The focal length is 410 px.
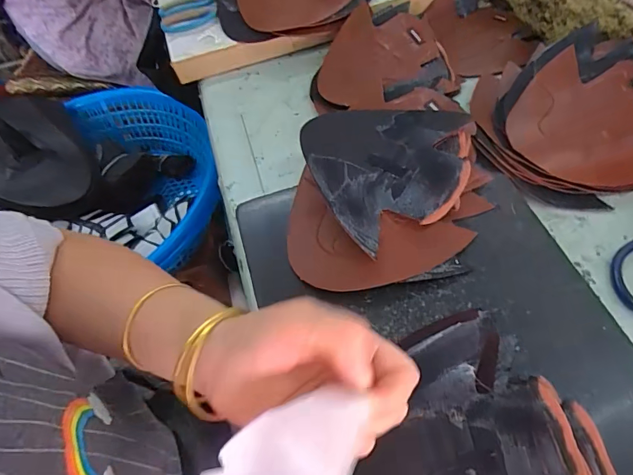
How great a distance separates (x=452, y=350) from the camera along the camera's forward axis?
0.320 metres

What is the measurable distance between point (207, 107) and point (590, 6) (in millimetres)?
533

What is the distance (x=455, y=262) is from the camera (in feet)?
1.274

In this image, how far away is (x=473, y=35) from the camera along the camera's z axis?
631 millimetres

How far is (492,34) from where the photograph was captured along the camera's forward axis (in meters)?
0.625

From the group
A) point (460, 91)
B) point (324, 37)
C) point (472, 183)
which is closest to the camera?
point (472, 183)

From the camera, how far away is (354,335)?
0.624 feet

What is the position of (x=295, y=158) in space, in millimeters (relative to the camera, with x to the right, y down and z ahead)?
(-26, -101, 536)

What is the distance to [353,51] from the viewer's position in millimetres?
600

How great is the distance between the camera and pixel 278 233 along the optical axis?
17.51 inches

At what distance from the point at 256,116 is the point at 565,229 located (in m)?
0.427

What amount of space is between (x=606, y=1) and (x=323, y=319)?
1.814 feet

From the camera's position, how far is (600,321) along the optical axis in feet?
1.127

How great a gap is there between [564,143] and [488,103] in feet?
0.368

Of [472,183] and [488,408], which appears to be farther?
[472,183]

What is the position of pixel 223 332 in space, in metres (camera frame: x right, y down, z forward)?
(-0.048, 0.050, 0.224)

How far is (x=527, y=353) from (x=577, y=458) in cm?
9.1

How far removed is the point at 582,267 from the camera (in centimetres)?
40.0

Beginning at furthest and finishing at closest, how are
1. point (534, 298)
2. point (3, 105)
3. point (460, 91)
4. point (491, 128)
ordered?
point (3, 105)
point (460, 91)
point (491, 128)
point (534, 298)

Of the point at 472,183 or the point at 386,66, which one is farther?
the point at 386,66

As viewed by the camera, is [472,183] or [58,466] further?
[472,183]

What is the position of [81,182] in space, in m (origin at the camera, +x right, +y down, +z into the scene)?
(-0.461, -0.109, 0.863)

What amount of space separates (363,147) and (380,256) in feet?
0.432
